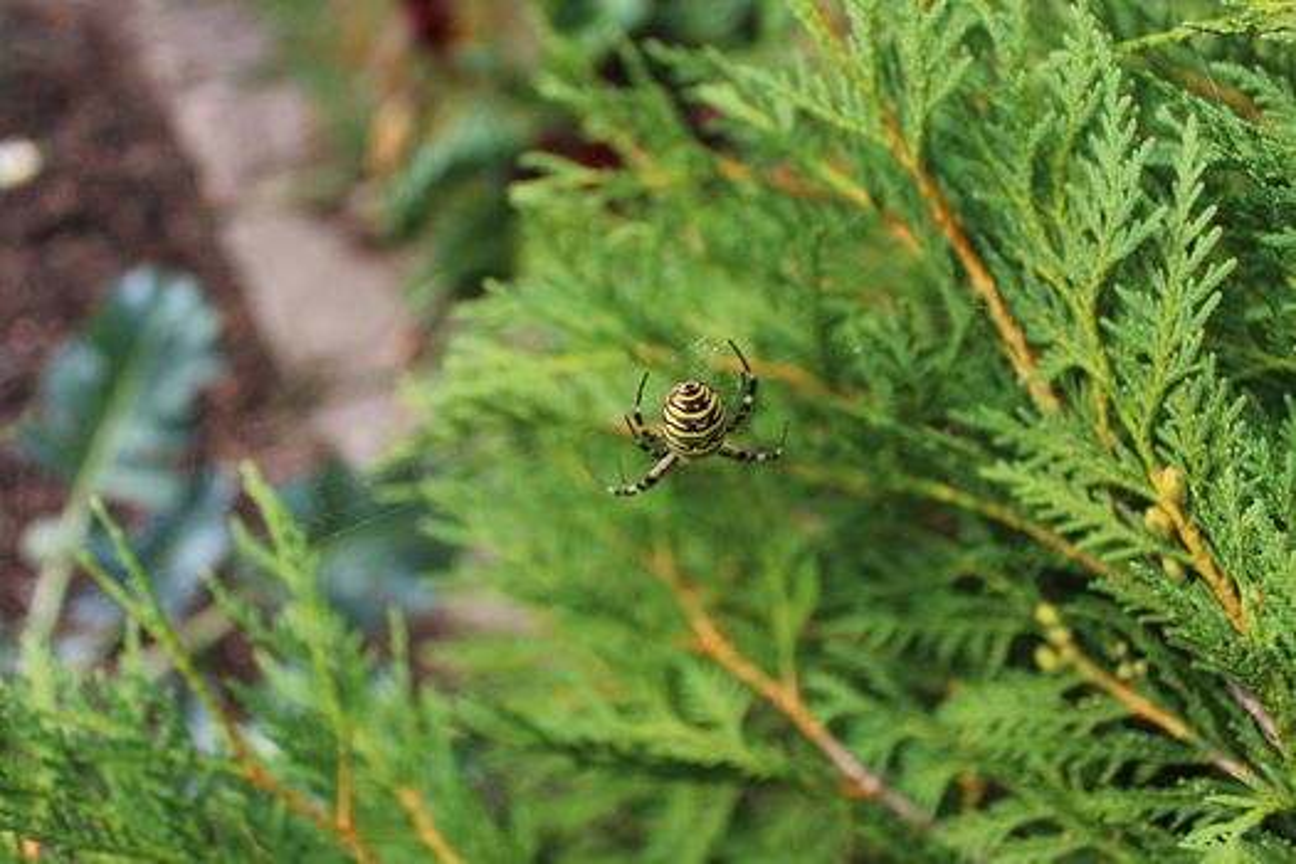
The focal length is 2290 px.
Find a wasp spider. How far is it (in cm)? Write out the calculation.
Pixel: (692, 428)
Endpoints: (608, 487), (754, 401)
Apparent span = sqrt((754 - 608)**2 + (487 - 401)**2) = 169 px
Real span ~ 3.3 cm
Depth = focal length * real span / apparent span = 2290 * 3.3 / 169 = 44.7 cm
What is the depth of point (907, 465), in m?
0.595
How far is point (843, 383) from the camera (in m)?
0.612
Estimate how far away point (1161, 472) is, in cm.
49.3
